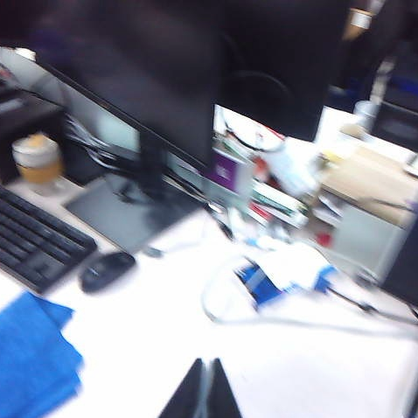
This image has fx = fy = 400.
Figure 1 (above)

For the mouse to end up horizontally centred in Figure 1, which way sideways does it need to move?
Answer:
right
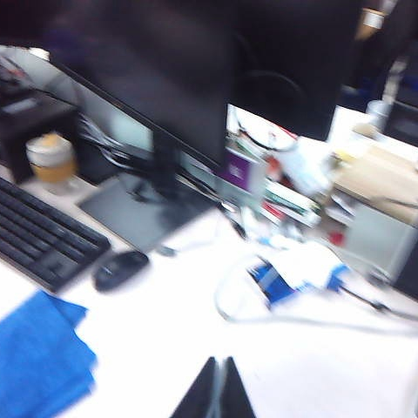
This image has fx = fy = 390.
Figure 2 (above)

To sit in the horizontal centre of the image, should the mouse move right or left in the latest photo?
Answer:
right
